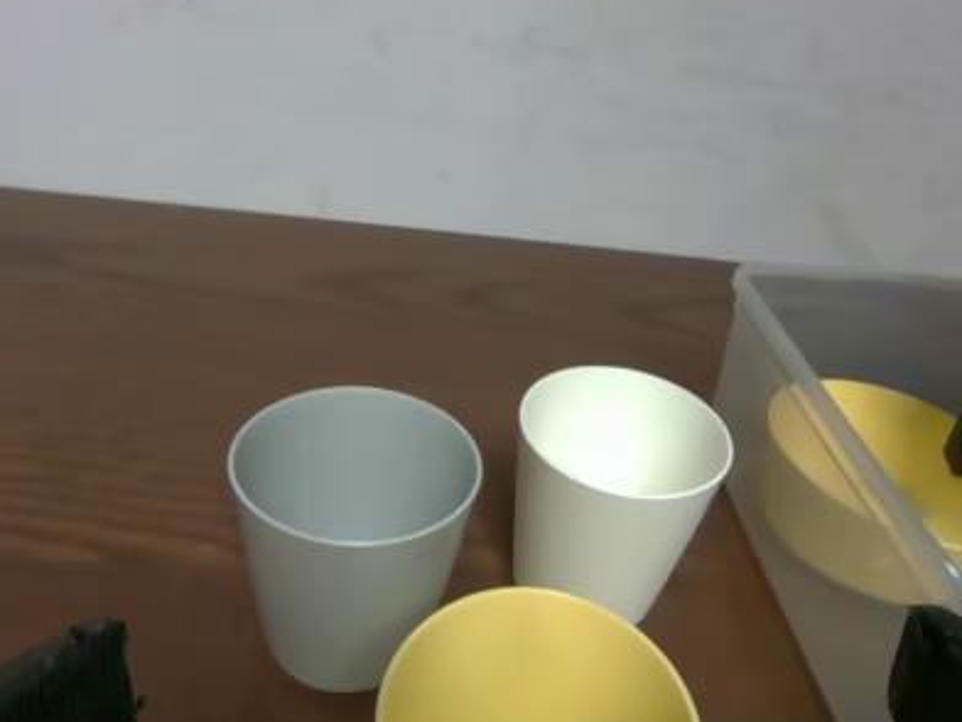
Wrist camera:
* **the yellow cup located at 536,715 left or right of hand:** right
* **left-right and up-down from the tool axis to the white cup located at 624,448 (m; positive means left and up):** [-0.051, -0.097]
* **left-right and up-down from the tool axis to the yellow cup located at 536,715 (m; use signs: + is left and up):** [-0.012, -0.115]
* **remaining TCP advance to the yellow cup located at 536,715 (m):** 0.090
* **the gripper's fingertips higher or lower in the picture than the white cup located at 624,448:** lower
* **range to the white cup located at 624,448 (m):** 0.322
